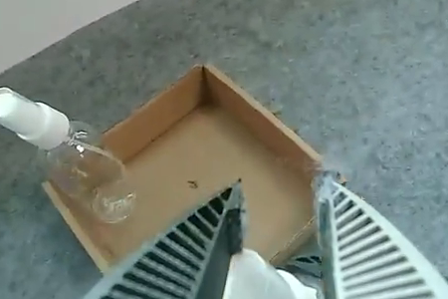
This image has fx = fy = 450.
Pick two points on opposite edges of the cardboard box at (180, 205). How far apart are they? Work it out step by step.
Actual span: about 15.5 cm
Edge pixels: (98, 267), (286, 128)
Span in the image = sqrt((286 - 98)^2 + (267 - 128)^2) = 234 px
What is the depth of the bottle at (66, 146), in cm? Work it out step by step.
Actual span: about 3.6 cm
Edge pixels: (46, 167), (88, 125)
Span in the image = sqrt((88 - 46)^2 + (167 - 125)^2) = 59 px
Depth = focal length * actual span / span in the image = 450 * 3.6 / 59 = 27.5 cm
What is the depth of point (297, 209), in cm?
33.4
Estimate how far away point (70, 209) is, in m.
0.311
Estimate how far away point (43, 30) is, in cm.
43.6
